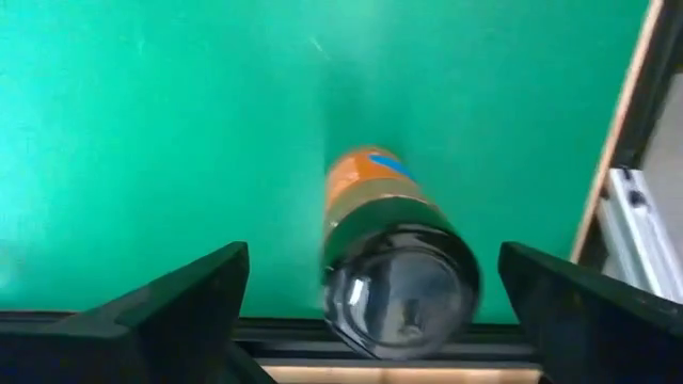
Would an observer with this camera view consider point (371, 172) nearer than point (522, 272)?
No

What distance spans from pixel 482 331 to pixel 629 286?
0.173 metres

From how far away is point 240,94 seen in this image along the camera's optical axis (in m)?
0.175

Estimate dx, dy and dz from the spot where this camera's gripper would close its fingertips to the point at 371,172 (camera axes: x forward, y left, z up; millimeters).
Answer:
(33, -1, 29)

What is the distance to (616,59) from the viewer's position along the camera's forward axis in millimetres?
177

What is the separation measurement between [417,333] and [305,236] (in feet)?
0.382

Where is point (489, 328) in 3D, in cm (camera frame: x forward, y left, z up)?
(23.0, -9.7, -8.9)

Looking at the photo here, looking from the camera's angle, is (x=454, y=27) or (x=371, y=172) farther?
(x=454, y=27)

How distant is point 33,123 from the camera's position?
0.573ft

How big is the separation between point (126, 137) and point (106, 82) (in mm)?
27

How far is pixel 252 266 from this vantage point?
0.209 metres

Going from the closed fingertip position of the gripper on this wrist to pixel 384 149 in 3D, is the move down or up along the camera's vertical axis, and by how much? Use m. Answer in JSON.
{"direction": "up", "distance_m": 0.044}

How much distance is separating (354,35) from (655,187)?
189 mm

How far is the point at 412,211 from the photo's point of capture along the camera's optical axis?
0.335 feet

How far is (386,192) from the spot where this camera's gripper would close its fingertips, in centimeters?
2.2

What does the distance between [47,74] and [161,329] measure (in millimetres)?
173

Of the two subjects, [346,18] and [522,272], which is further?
[346,18]

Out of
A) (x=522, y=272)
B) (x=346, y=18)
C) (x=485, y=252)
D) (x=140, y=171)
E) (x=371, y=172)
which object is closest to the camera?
(x=522, y=272)

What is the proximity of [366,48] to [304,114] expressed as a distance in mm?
45

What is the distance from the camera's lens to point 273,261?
20.9 cm

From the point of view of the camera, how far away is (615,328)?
0.066 m

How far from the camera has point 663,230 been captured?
18.9 cm

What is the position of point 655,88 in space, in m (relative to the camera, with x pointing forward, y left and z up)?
(0.184, -0.167, 0.058)

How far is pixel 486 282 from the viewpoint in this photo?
0.220m

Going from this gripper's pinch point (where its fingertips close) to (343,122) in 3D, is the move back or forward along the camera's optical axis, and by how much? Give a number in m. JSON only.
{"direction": "forward", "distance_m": 0.072}

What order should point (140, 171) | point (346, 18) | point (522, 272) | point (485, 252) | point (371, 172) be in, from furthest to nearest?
1. point (485, 252)
2. point (140, 171)
3. point (346, 18)
4. point (371, 172)
5. point (522, 272)

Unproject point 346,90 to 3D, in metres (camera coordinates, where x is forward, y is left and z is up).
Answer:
(0.177, -0.001, 0.054)
